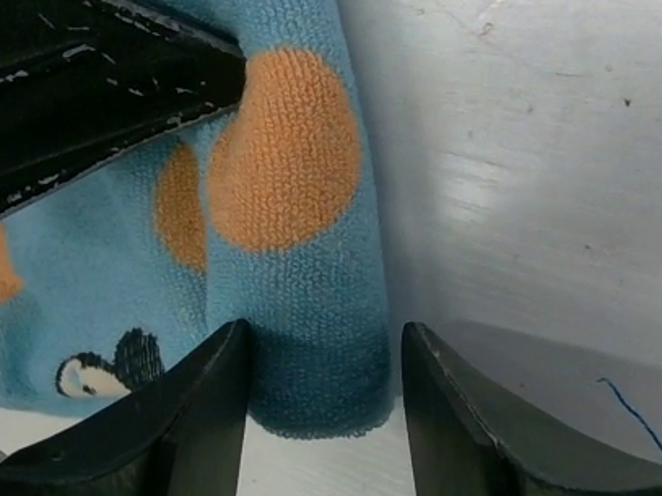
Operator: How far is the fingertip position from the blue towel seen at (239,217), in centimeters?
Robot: About 3.4 cm
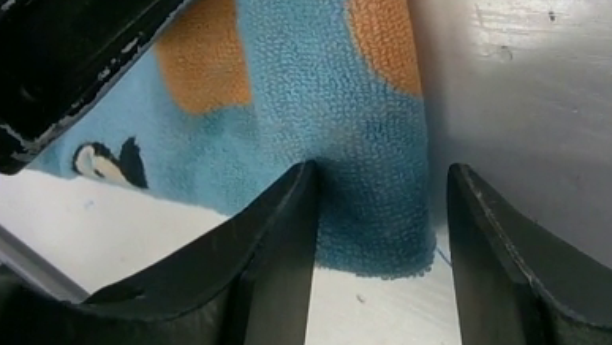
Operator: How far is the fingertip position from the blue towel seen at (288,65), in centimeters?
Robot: About 3.5 cm
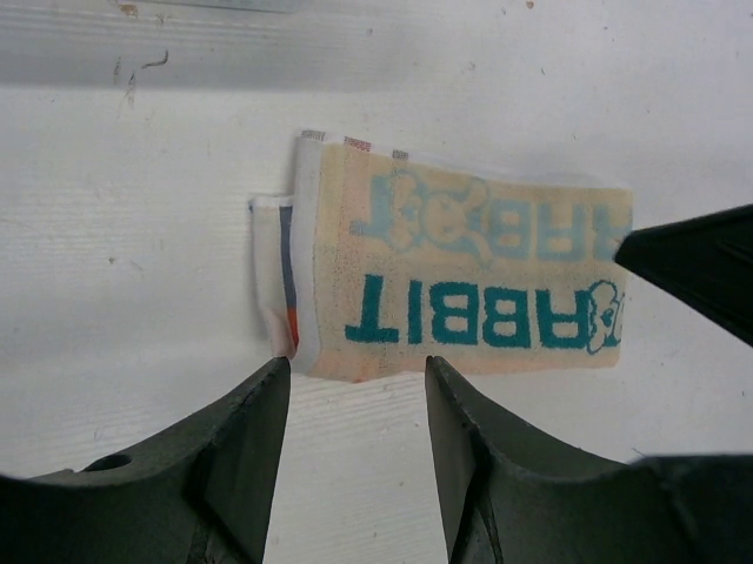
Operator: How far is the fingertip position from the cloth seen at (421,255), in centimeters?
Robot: About 15.4 cm
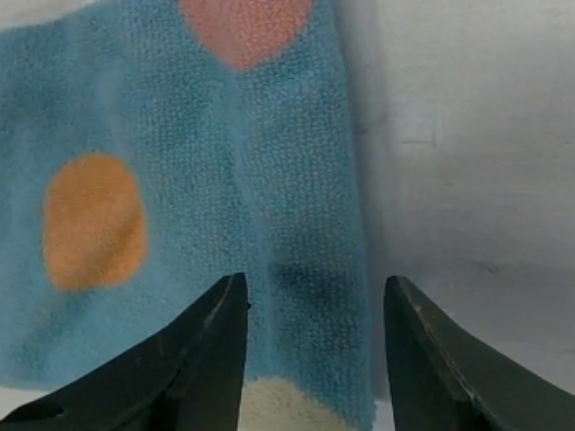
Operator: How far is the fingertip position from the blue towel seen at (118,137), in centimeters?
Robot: About 7.6 cm
